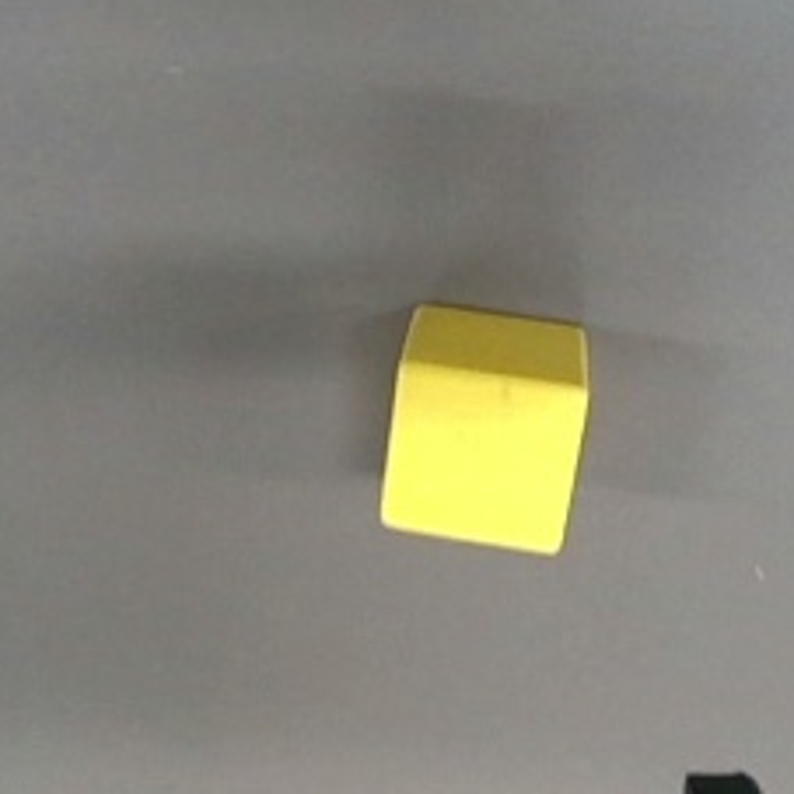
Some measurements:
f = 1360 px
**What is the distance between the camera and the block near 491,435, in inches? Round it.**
14

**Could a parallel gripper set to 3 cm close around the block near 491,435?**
no

